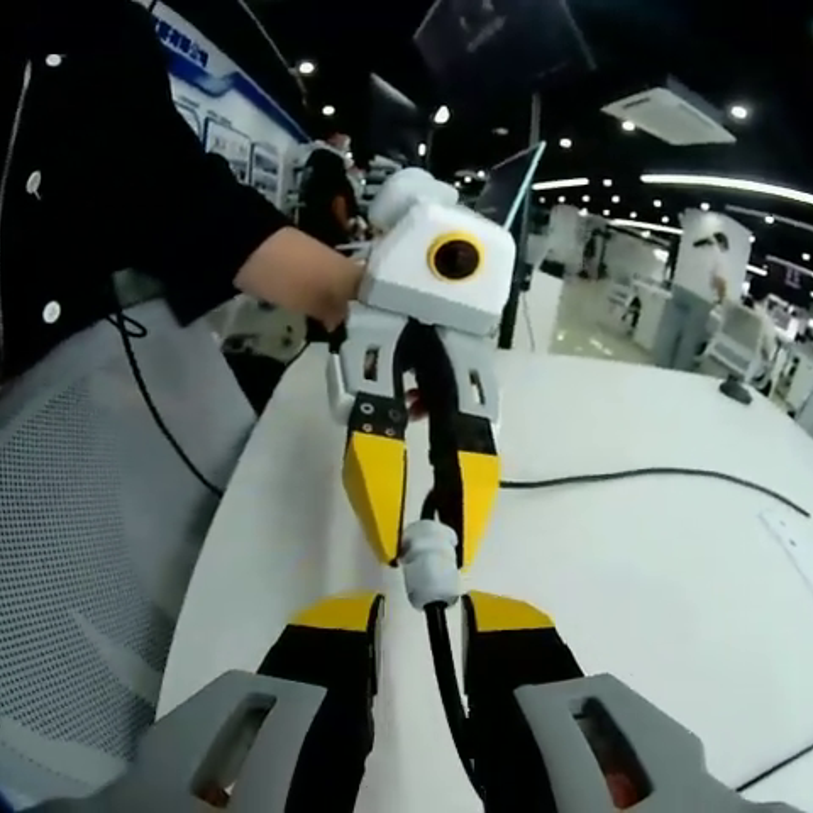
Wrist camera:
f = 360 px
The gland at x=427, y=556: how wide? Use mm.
19 mm
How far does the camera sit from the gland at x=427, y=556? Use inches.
4.7 in
